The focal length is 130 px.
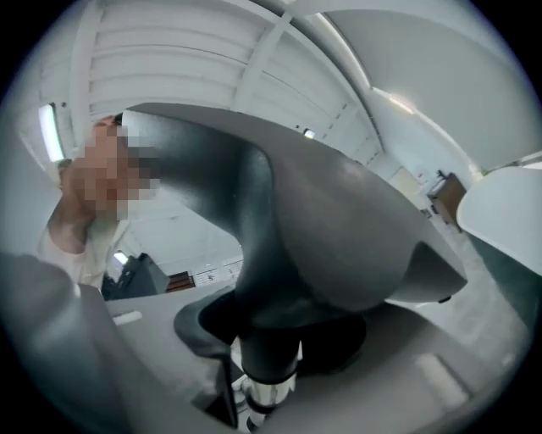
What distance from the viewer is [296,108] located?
170.6cm

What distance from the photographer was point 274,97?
56.77 inches

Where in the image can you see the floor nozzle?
(340, 229)

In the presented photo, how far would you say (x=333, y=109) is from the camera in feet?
6.439

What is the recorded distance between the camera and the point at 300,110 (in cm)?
176.9

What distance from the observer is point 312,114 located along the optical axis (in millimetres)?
1919

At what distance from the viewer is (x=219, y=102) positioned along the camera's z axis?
1.201m

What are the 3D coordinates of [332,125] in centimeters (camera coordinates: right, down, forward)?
(132.9, -198.3, 229.4)

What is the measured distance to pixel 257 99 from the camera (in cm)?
137.6

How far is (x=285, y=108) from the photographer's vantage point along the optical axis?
1.638 m
